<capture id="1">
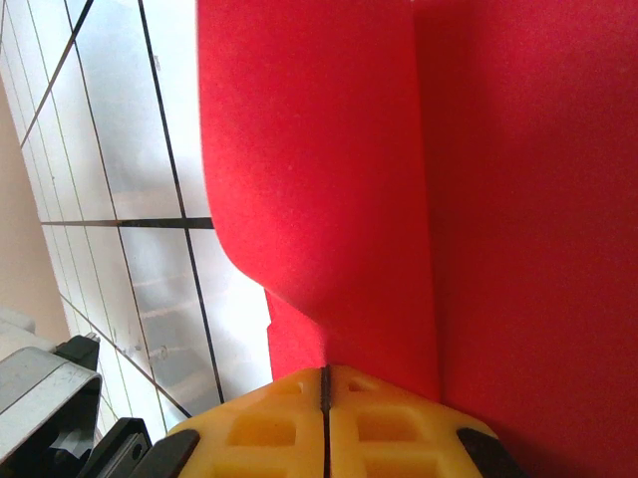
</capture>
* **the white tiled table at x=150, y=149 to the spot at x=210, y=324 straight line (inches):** 2.9
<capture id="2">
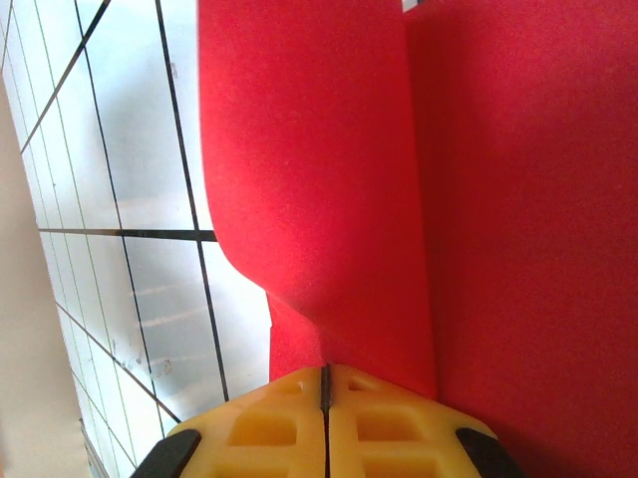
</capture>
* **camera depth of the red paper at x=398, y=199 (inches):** 2.8
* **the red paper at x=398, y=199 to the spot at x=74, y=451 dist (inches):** 28.6
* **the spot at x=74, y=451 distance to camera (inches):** 23.3
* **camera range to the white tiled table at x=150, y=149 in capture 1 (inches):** 6.1
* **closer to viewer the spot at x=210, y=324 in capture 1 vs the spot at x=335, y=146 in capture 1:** spot at x=335, y=146 in capture 1
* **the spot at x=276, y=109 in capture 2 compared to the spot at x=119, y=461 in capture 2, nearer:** spot at x=276, y=109 in capture 2
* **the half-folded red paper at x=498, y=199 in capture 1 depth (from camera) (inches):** 2.2
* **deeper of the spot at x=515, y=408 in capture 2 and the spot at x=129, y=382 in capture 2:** spot at x=129, y=382 in capture 2
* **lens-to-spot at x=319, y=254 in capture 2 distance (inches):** 3.1
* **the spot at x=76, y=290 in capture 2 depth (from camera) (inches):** 15.1
